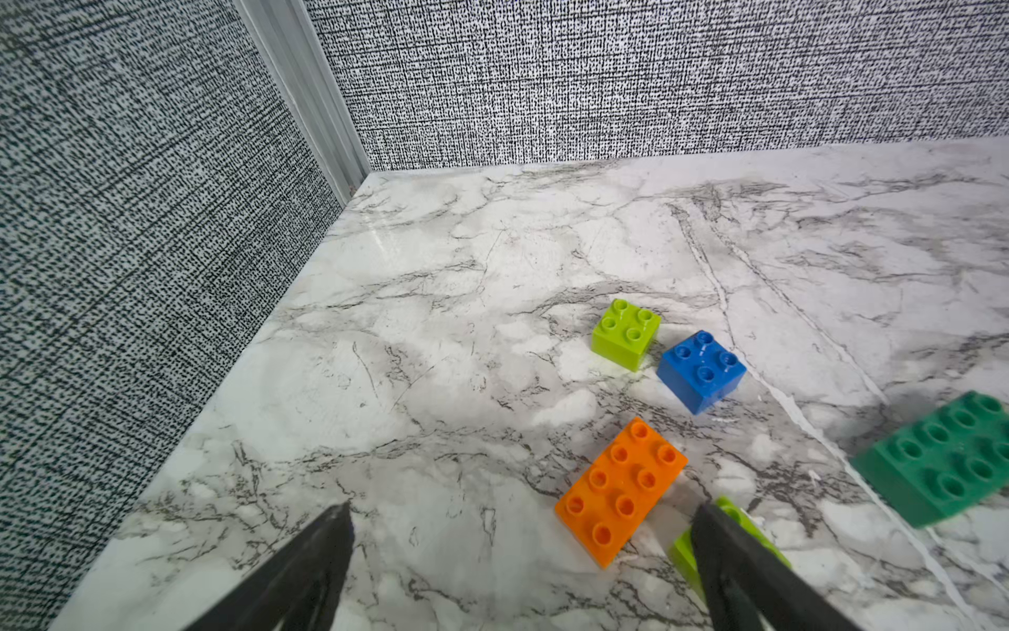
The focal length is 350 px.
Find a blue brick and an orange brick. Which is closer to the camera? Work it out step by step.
Blue brick: pixel (702, 371), depth ~ 18.7 cm
Orange brick: pixel (615, 494), depth ~ 16.6 cm
Compare the depths: 16.6 < 18.7
Closer: orange brick
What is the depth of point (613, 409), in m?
0.20
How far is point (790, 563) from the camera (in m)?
0.15
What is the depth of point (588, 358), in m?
0.22
